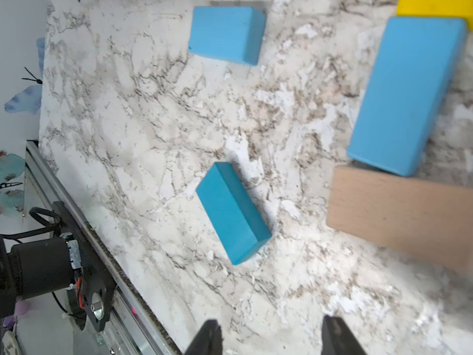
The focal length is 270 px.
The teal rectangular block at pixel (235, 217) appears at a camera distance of 177 millimeters.
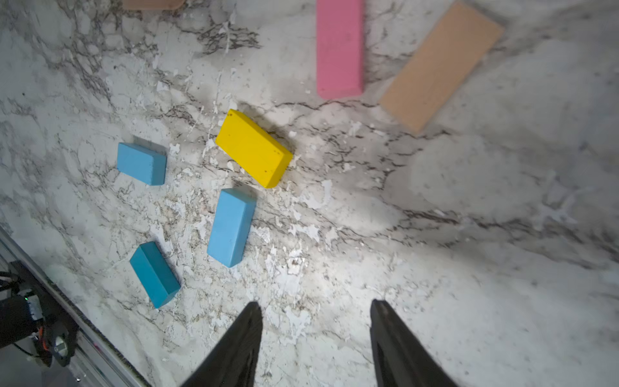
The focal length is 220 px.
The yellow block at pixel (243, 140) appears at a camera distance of 169 millimeters.
